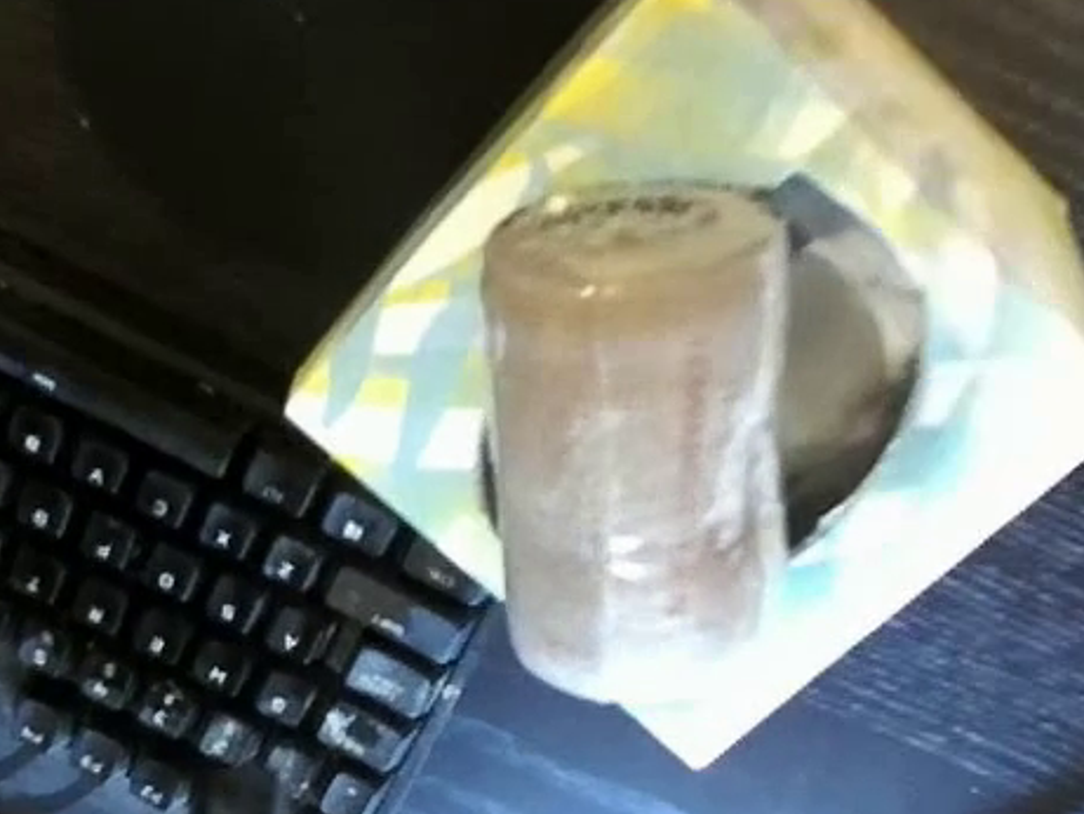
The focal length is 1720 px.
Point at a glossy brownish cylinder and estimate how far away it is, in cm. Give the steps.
Pixel: (636, 436)
Opposite edges: (634, 187), (634, 702)
Size in the image = 702 - 187 = 515 px
True size ≈ 9.3 cm
Distance = focal length · true size / size in the image = 1720 · 9.3 / 515 = 31.1 cm
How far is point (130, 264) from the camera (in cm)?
45.9
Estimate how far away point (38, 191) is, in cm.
45.4
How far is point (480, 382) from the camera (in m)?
0.319
